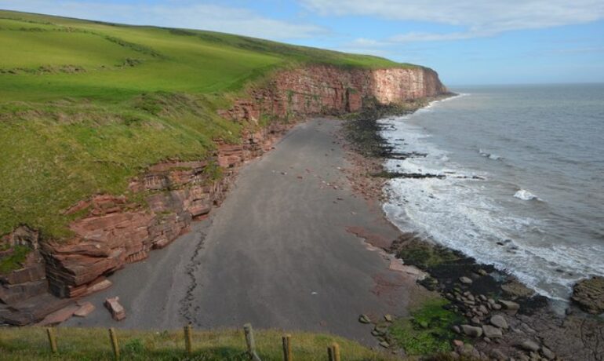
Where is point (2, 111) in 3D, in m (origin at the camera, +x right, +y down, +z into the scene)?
(-15.38, -3.57, 20.22)

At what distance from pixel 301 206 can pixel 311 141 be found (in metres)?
24.1

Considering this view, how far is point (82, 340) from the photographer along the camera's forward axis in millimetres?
12586

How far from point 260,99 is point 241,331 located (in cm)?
3842

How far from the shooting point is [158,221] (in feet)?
71.4

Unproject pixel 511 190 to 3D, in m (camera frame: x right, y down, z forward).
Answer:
(18.57, 0.87, 34.94)

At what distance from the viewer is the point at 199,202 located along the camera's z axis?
25.8 m

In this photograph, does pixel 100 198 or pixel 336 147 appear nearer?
pixel 100 198

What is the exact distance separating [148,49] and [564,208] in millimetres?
54674

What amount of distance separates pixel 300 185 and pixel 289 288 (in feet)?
52.9

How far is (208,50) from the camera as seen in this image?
67.8 m

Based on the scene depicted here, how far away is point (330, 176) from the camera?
3781 cm

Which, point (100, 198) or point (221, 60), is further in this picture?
point (221, 60)

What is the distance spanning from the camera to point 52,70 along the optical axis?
37.3 meters

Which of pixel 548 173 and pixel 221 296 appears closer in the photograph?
pixel 221 296

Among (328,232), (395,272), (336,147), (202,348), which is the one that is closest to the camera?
(202,348)

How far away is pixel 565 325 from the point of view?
16.6 meters

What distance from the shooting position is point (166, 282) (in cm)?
1902

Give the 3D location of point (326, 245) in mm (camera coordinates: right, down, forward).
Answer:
(1475, 3864, 23484)

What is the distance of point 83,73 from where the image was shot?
40062mm

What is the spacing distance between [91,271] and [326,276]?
11013 mm

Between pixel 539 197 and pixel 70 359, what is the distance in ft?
112

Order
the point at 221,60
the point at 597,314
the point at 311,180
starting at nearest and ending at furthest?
the point at 597,314 → the point at 311,180 → the point at 221,60
